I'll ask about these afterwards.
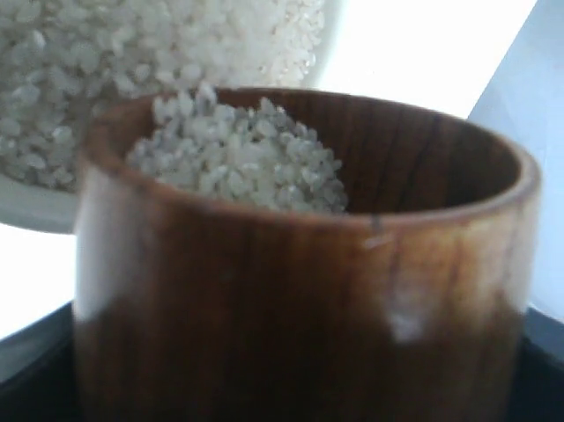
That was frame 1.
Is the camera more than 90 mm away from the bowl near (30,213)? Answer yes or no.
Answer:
yes
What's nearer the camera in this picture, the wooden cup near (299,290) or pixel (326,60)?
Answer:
Checking the wooden cup near (299,290) against pixel (326,60), the one with less depth is the wooden cup near (299,290).
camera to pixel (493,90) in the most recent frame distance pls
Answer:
Relative to the camera, pixel (493,90) in the most recent frame sits at a depth of 560 mm.
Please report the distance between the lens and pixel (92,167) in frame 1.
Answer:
The estimated depth of pixel (92,167) in frame 1 from the camera is 63 mm.
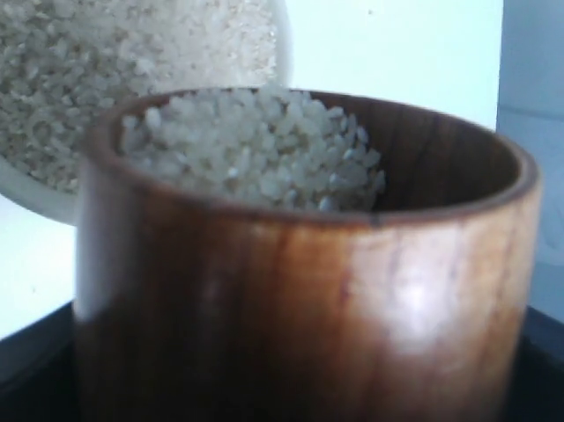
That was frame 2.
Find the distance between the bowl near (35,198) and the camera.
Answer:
The bowl near (35,198) sits 146 mm from the camera.
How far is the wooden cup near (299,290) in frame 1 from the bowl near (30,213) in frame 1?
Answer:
The segment joining the wooden cup near (299,290) in frame 1 and the bowl near (30,213) in frame 1 has a length of 89 mm.
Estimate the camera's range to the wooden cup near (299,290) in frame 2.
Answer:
The depth of the wooden cup near (299,290) in frame 2 is 54 mm.
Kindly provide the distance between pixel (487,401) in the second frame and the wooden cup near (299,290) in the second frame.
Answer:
Between pixel (487,401) in the second frame and the wooden cup near (299,290) in the second frame, the distance is 40 mm.
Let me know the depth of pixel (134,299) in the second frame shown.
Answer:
In camera coordinates, pixel (134,299) in the second frame shown has a depth of 60 mm.
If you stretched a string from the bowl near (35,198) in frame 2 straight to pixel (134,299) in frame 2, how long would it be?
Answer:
distance from the bowl near (35,198) in frame 2 to pixel (134,299) in frame 2 is roughly 107 mm
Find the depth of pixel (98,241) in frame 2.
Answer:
Along the camera's viewing axis, pixel (98,241) in frame 2 is 64 mm out.
